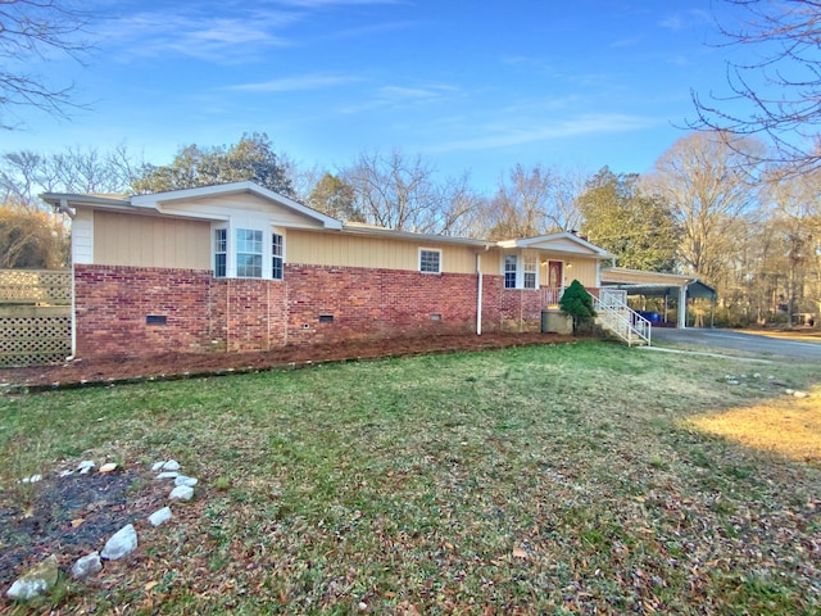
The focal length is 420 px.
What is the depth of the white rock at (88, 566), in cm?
217.0
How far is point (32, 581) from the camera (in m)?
2.01
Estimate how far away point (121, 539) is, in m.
2.34
